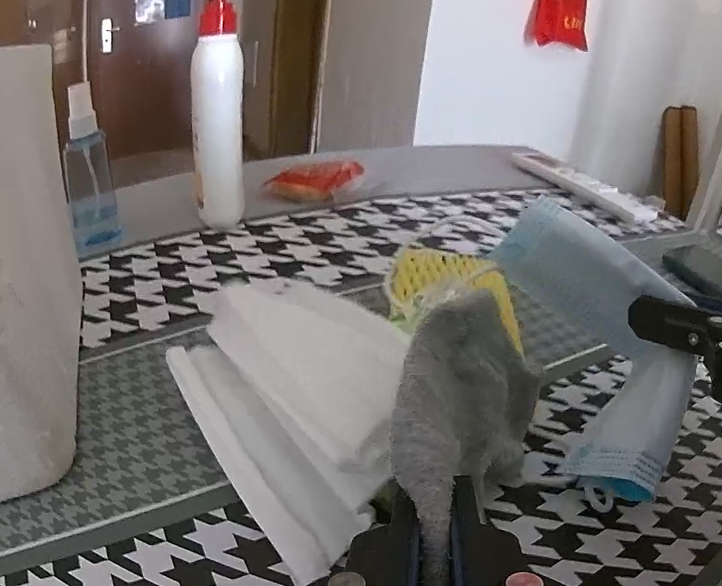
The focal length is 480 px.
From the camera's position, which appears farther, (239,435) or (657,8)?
(657,8)

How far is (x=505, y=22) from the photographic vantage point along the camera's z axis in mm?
1323

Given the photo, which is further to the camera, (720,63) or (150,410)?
(720,63)

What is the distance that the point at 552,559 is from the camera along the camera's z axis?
0.139m

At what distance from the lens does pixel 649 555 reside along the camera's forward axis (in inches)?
5.32

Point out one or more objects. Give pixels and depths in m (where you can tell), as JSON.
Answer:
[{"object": "grey sock", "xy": [454, 379]}, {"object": "mask", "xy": [614, 324], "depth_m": 0.191}]

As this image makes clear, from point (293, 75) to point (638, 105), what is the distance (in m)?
1.864

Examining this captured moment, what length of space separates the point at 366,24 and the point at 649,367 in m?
1.751

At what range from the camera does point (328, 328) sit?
0.169 meters

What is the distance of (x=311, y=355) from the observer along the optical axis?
0.526 ft

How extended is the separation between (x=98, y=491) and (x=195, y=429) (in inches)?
2.01

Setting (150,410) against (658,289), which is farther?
(150,410)

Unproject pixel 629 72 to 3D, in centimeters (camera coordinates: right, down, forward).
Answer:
(106.9, -98.5, 163.6)

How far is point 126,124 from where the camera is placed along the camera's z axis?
3.234 metres

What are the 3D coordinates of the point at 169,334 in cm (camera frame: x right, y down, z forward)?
(-10.5, 1.9, 24.6)

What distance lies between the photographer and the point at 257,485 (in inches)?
6.10

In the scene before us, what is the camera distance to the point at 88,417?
0.630 feet

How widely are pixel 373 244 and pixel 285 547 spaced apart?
237 mm
